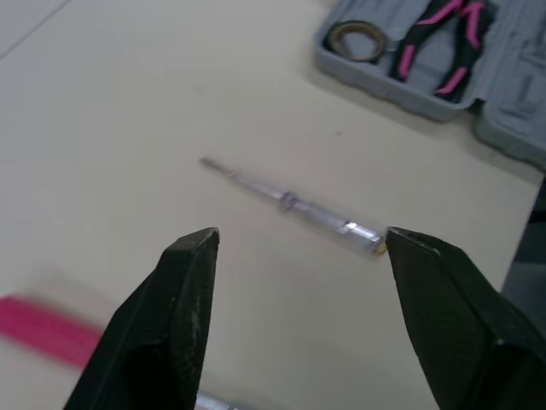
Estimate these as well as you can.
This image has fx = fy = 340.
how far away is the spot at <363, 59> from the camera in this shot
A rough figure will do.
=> 25 centimeters
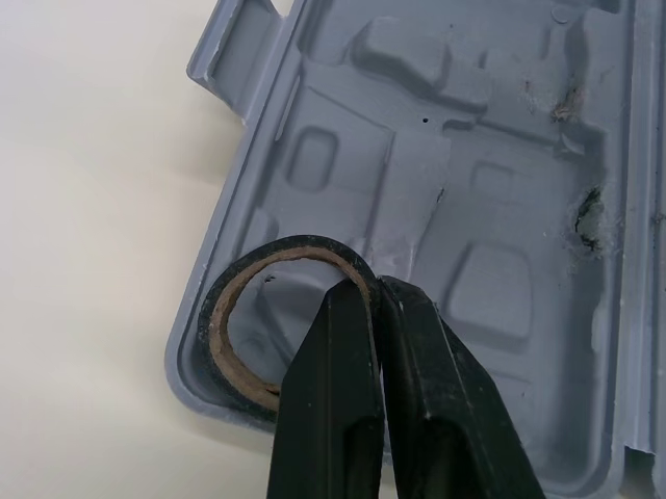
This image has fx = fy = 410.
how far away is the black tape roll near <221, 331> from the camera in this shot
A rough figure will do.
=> 9 centimeters
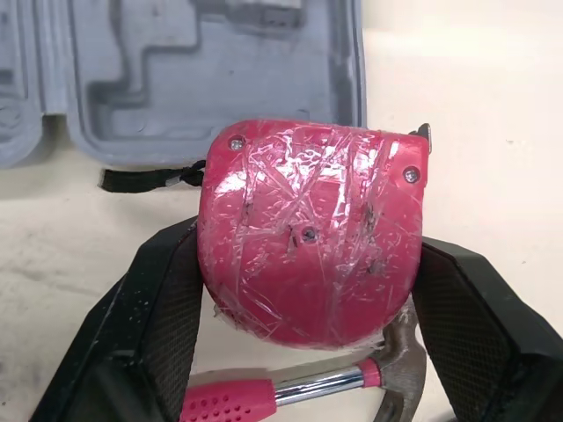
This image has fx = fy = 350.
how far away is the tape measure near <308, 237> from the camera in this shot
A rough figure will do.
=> 8 centimeters
